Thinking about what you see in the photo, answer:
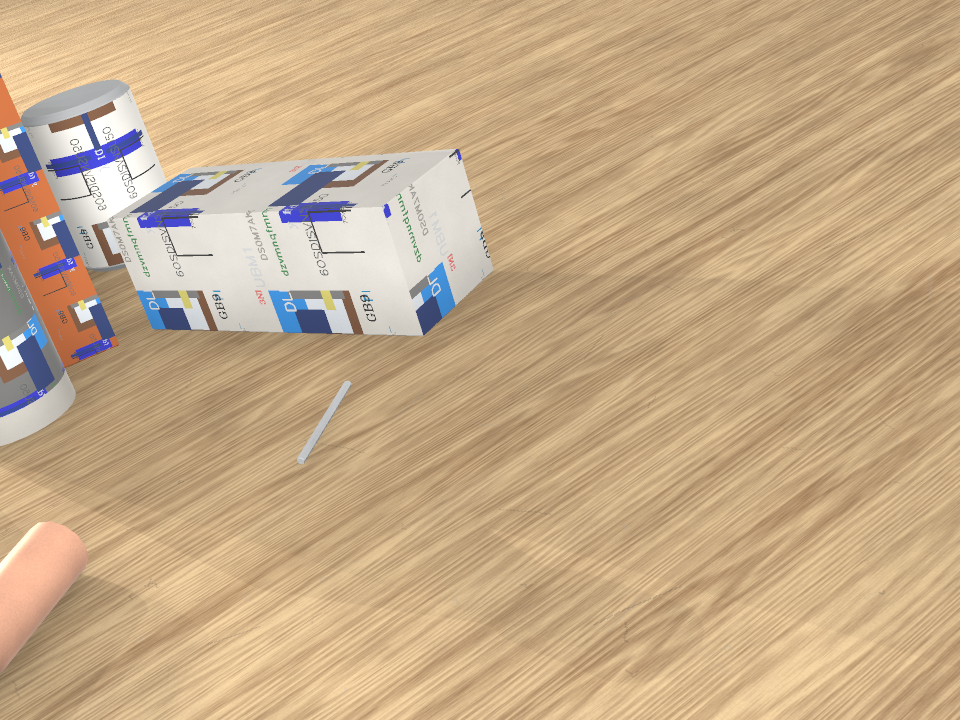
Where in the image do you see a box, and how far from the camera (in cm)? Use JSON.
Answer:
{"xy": [307, 245], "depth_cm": 65.8}

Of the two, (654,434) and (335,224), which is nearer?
(654,434)

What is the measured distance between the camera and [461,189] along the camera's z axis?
0.673 metres

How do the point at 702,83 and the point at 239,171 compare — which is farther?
the point at 702,83

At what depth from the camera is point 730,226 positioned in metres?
0.669

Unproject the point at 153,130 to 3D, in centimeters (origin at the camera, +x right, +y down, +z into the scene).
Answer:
(-30.1, -21.2, 120.9)

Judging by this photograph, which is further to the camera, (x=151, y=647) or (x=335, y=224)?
(x=335, y=224)

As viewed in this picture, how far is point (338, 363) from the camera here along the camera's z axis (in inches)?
25.56

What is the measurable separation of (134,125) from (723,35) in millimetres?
437

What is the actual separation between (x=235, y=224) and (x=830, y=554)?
0.374 m

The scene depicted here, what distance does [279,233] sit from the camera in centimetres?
66.3

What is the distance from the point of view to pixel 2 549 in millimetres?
572

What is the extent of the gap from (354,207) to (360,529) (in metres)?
0.185

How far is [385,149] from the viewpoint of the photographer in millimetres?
955

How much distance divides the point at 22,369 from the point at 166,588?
0.208 metres

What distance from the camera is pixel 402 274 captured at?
0.635 meters

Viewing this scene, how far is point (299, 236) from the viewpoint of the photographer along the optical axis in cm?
65.7

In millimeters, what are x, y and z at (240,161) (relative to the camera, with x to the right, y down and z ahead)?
(-189, -156, 1032)
